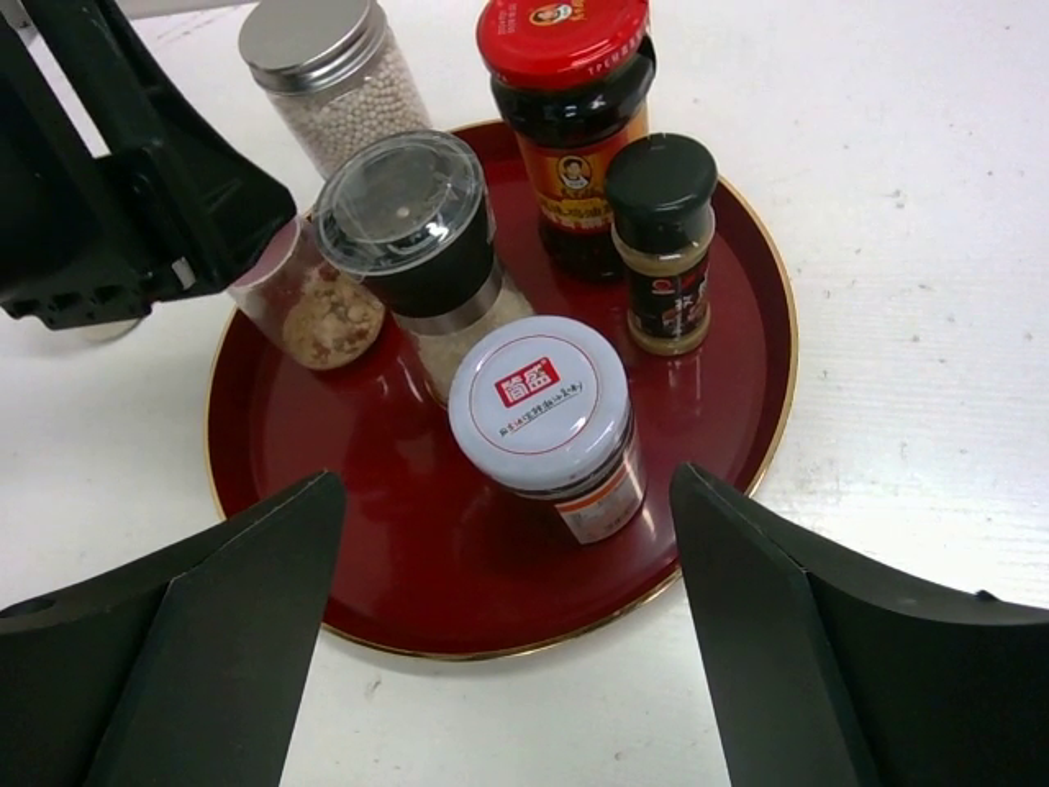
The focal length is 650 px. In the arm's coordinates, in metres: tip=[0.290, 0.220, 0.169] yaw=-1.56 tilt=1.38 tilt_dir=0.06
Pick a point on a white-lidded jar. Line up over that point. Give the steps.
White-lidded jar: at (541, 413)
Spot straight below the gripper: (601, 604)
Offset right in the picture ≈ -0.003 m
Offset up in the picture ≈ 0.044 m
Picture right, in the arm's axes = (cos(yaw), sin(yaw)) = (cos(-1.56), sin(-1.56)) = (0.011, -1.000)
Picture up, in the arm's axes = (-sin(yaw), cos(yaw)) = (1.000, 0.011)
Move = offset right × picture right + offset up × picture up = -0.003 × (0.011, -1.000) + 0.044 × (1.000, 0.011) = (0.044, 0.003) m
New position = tip + move = (0.290, 0.220) + (0.044, 0.003) = (0.334, 0.223) m
Length of the move = √(0.044² + 0.003²) = 0.044 m
Lined up before moving (within 0.02 m)? 0.044 ≥ 0.02, so no
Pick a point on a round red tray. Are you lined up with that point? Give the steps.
Round red tray: at (456, 569)
Spot straight below the gripper: (601, 604)
Offset right in the picture ≈ -0.067 m
Offset up in the picture ≈ 0.021 m
Picture right, in the arm's axes = (cos(yaw), sin(yaw)) = (cos(-1.56), sin(-1.56)) = (0.011, -1.000)
Picture up, in the arm's axes = (-sin(yaw), cos(yaw)) = (1.000, 0.011)
Move = offset right × picture right + offset up × picture up = -0.067 × (0.011, -1.000) + 0.021 × (1.000, 0.011) = (0.020, 0.067) m
New position = tip + move = (0.290, 0.220) + (0.020, 0.067) = (0.310, 0.287) m
Length of the move = √(0.020² + 0.067²) = 0.070 m
Lined up (within 0.02 m)? 0.070 ≥ 0.02, so no
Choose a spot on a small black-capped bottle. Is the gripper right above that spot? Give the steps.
Small black-capped bottle: at (661, 181)
Spot straight below the gripper: (601, 604)
Offset right in the picture ≈ 0.046 m
Offset up in the picture ≈ 0.125 m
Picture right, in the arm's axes = (cos(yaw), sin(yaw)) = (cos(-1.56), sin(-1.56)) = (0.011, -1.000)
Picture up, in the arm's axes = (-sin(yaw), cos(yaw)) = (1.000, 0.011)
Move = offset right × picture right + offset up × picture up = 0.046 × (0.011, -1.000) + 0.125 × (1.000, 0.011) = (0.126, -0.045) m
New position = tip + move = (0.290, 0.220) + (0.126, -0.045) = (0.416, 0.175) m
Length of the move = √(0.126² + (-0.045)²) = 0.134 m
Lined up (within 0.02 m)? 0.134 ≥ 0.02, so no
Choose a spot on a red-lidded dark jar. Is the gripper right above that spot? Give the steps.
Red-lidded dark jar: at (569, 64)
Spot straight below the gripper: (601, 604)
Offset right in the picture ≈ 0.021 m (measured in the arm's xy plane; from this camera angle, the point appears left of the landing spot)
Offset up in the picture ≈ 0.159 m
Picture right, in the arm's axes = (cos(yaw), sin(yaw)) = (cos(-1.56), sin(-1.56)) = (0.011, -1.000)
Picture up, in the arm's axes = (-sin(yaw), cos(yaw)) = (1.000, 0.011)
Move = offset right × picture right + offset up × picture up = 0.021 × (0.011, -1.000) + 0.159 × (1.000, 0.011) = (0.159, -0.019) m
New position = tip + move = (0.290, 0.220) + (0.159, -0.019) = (0.449, 0.201) m
Length of the move = √(0.159² + (-0.019)²) = 0.160 m
Lined up (within 0.02 m)? 0.160 ≥ 0.02, so no
